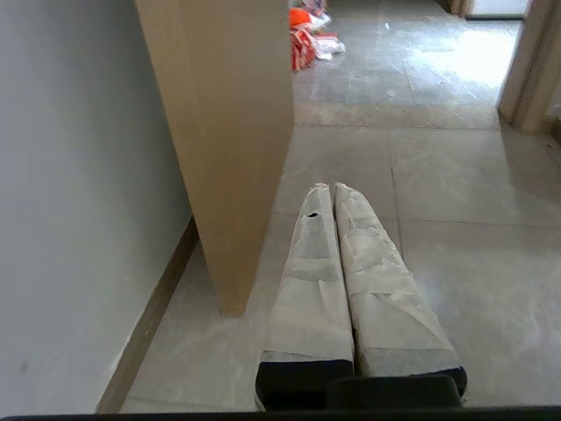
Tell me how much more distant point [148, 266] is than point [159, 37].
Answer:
364mm
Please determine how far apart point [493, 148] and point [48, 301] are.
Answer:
1500mm
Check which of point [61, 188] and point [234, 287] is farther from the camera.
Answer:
point [234, 287]
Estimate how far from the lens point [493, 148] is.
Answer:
1437mm
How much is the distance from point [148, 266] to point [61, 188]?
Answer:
328mm
